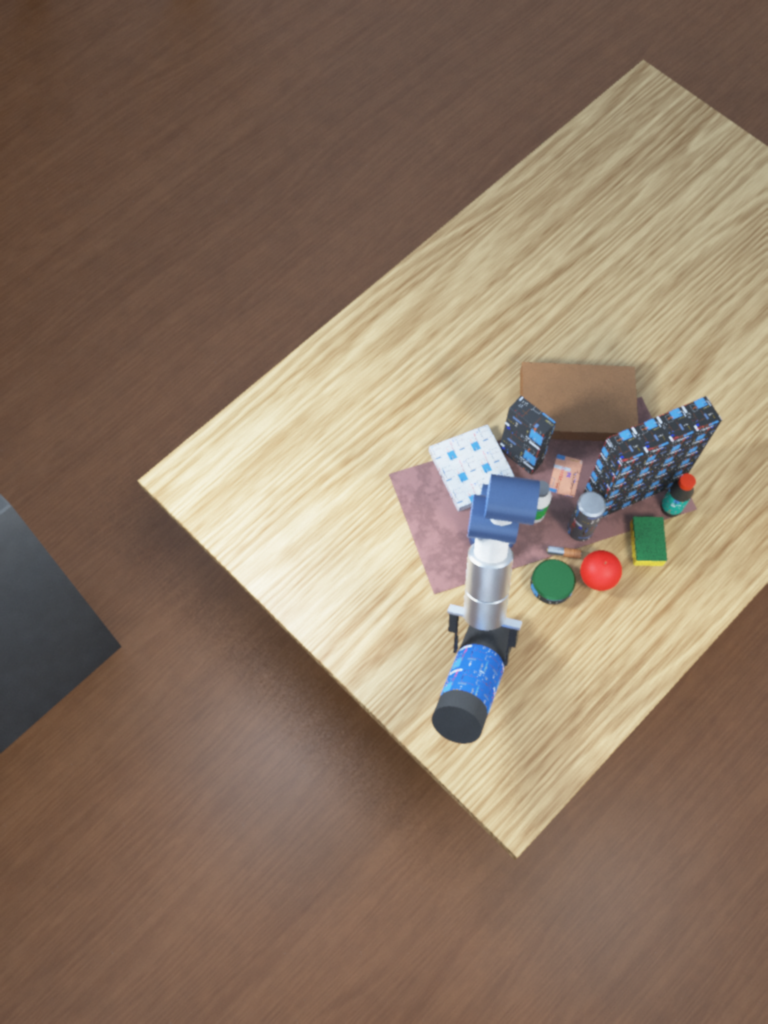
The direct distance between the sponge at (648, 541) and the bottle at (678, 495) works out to 0.1 m.
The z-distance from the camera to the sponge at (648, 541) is 2.1 m.
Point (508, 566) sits 1.8 m from the camera.
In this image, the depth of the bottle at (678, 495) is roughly 2.1 m.
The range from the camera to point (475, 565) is 1.8 m.
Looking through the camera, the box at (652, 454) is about 2.0 m away.
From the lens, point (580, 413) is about 2.2 m away.
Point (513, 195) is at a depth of 2.5 m.
